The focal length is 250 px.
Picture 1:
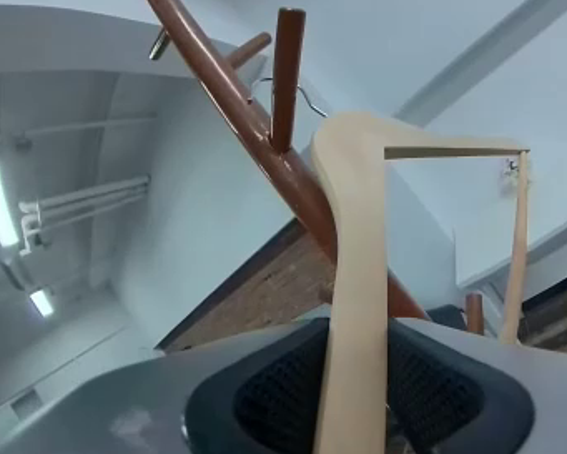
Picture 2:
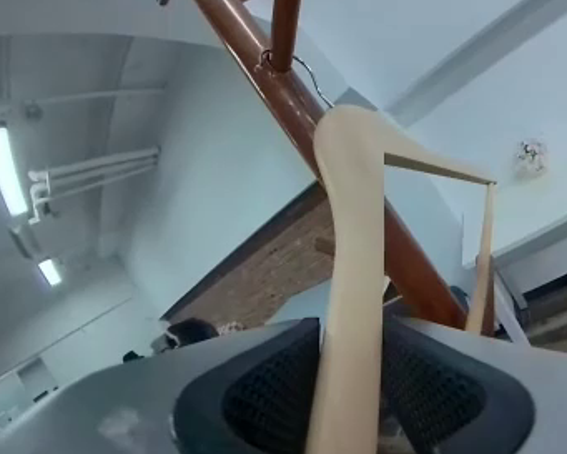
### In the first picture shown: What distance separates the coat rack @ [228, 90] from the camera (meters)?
Roughly 0.20 m.

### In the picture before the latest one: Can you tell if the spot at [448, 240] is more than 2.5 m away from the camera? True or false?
False

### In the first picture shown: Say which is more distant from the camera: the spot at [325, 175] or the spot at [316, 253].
The farther one is the spot at [316, 253].

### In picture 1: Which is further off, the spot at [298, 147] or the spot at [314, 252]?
The spot at [314, 252], by depth.

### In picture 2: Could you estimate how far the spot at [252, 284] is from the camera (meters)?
Maybe 2.65 m.

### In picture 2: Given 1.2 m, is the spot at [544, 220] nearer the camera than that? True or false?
True

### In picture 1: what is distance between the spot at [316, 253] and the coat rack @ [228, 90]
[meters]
Close to 1.69 m.

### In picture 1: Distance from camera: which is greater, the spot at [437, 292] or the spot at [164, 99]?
Looks like the spot at [164, 99].

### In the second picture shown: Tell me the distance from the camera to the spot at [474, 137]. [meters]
Depth: 0.93 m.

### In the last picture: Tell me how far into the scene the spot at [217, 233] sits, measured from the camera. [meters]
2.46 m or so.

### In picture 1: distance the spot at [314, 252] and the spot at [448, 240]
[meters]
My estimate is 0.96 m.

